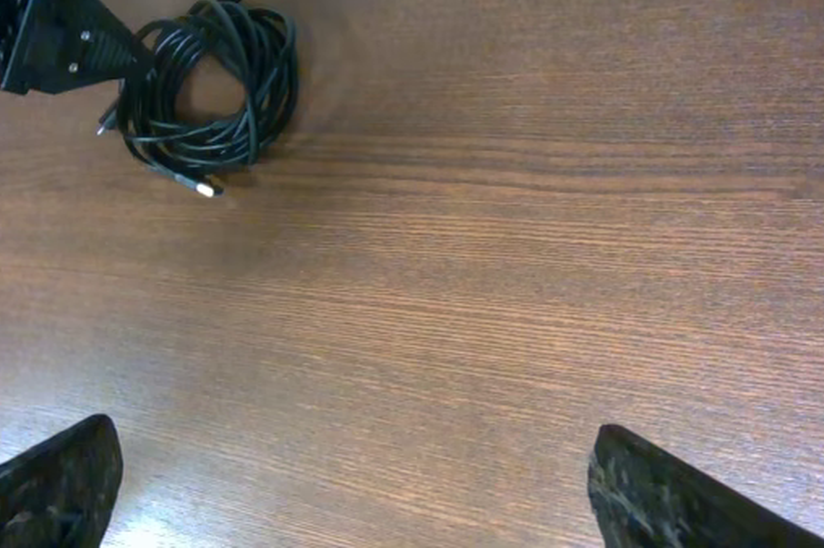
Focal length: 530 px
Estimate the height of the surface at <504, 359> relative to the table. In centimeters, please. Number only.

0.0

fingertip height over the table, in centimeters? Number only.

19.9

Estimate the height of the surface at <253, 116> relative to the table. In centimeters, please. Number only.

2.2

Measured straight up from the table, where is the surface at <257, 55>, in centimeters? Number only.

2.4

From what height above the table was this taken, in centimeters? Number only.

29.3

